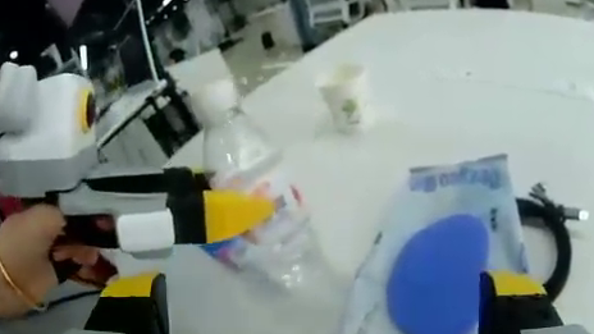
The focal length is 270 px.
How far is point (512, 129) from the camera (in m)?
0.277
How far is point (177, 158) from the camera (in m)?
0.542
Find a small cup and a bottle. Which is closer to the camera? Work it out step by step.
Small cup: pixel (345, 87), depth ≈ 34.0 cm
Bottle: pixel (279, 252), depth ≈ 19.0 cm
Compare the depths: 19.0 < 34.0
Closer: bottle
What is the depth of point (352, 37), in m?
0.818
